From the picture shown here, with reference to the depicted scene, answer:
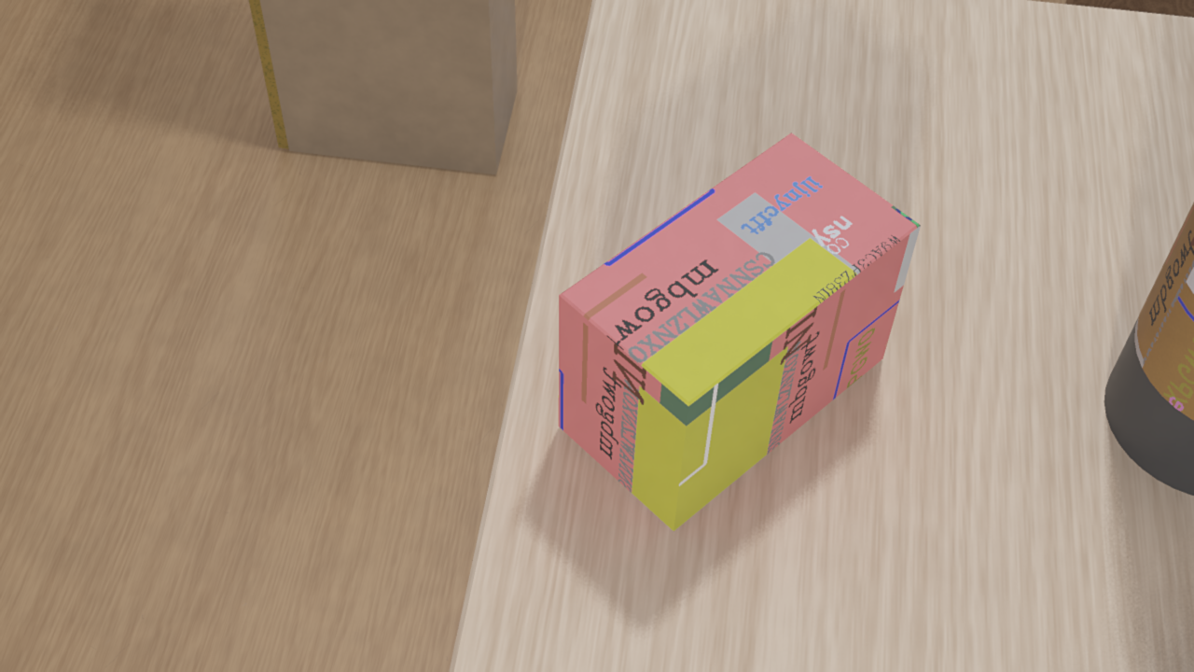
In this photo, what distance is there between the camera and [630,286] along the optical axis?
52.0cm

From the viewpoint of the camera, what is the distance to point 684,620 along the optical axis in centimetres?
53.2

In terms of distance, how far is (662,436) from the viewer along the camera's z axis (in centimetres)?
51.7

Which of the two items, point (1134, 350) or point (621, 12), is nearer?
point (1134, 350)

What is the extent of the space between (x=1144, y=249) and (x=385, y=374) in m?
1.172

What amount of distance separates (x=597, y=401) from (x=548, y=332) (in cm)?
7.5

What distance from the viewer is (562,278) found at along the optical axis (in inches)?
24.69

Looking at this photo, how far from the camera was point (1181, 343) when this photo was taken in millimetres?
527

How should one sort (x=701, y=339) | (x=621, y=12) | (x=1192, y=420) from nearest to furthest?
(x=701, y=339) → (x=1192, y=420) → (x=621, y=12)

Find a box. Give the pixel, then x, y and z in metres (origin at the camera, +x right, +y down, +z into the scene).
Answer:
(729, 326), at (0.045, -0.003, 0.510)

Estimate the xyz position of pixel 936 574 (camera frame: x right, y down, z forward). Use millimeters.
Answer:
(122, 86, 546)

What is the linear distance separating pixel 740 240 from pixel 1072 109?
0.243 m

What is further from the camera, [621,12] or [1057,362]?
[621,12]

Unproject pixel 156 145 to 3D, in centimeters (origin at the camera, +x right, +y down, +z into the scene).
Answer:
(-56.0, -24.3, 192.8)

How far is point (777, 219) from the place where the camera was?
0.541m

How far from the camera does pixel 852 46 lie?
71.9 centimetres

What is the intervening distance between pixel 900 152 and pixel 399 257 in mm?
1205

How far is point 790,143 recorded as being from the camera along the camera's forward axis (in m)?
0.564
